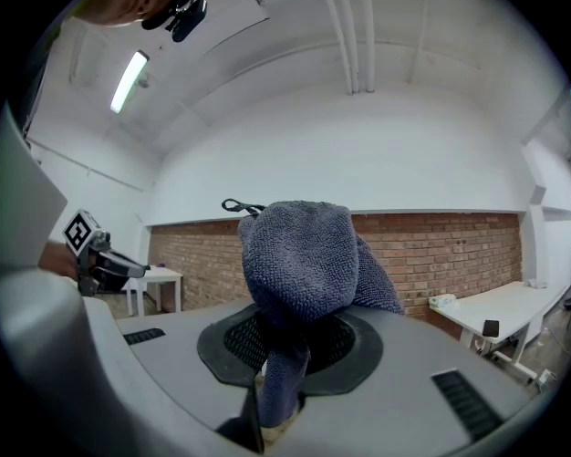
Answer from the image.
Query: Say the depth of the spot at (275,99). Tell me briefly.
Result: Depth: 1309 millimeters.
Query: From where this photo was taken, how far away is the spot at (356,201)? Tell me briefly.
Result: It's about 816 millimeters away.
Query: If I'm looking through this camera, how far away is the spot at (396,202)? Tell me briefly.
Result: I'd estimate 718 millimeters.
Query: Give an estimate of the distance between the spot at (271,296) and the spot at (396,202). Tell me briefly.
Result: I'd say 980 millimeters.
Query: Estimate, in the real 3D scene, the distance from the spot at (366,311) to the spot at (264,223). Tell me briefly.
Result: That's roughly 78 millimeters.
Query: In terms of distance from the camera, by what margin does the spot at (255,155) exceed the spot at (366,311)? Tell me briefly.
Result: Roughly 1144 millimeters farther from the camera.
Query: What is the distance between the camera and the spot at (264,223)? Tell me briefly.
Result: 80 millimeters.
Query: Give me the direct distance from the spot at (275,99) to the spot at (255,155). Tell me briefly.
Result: I'd say 889 millimeters.
